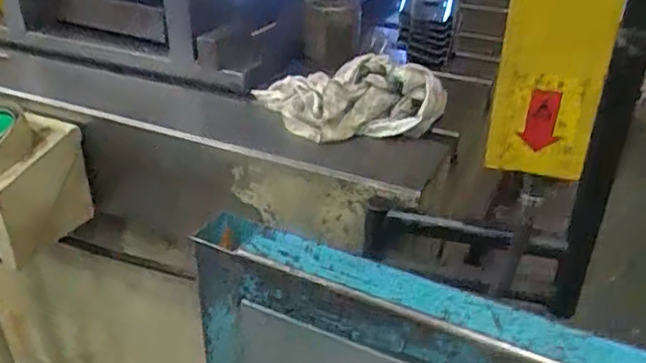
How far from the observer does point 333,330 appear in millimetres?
389

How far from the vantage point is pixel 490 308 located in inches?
13.71

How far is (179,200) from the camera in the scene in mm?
700

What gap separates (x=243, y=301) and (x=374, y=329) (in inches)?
3.84

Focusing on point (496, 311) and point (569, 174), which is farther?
point (569, 174)

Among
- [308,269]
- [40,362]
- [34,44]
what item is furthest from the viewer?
[40,362]

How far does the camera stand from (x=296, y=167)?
1.973 feet

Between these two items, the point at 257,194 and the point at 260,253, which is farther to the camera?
the point at 257,194

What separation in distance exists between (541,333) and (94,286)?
753 millimetres

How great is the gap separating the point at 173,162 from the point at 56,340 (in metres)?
0.54

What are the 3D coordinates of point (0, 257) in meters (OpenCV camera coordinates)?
(-0.365, 0.086, 0.677)

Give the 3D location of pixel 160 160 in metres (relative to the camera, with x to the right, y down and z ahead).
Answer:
(-0.186, -0.024, 0.683)

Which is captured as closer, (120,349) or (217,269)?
(217,269)

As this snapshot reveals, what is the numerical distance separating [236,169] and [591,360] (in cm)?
41.4

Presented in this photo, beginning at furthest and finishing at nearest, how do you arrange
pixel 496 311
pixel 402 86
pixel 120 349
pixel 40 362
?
pixel 40 362 > pixel 120 349 > pixel 402 86 > pixel 496 311

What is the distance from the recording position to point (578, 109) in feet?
1.29

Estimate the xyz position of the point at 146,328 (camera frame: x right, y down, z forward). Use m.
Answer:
(-0.273, 0.228, 0.927)

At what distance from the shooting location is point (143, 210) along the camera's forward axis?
72.7 centimetres

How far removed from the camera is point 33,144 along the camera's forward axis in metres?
0.70

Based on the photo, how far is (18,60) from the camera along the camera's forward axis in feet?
2.71

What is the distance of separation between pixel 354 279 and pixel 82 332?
0.77 meters

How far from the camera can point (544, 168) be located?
419mm

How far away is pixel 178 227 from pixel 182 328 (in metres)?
0.25
